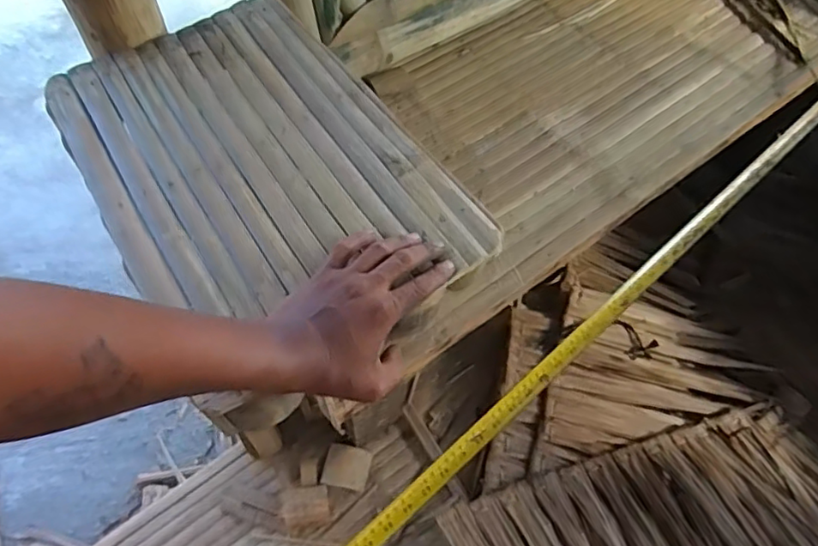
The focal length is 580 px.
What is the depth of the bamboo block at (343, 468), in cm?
106.8
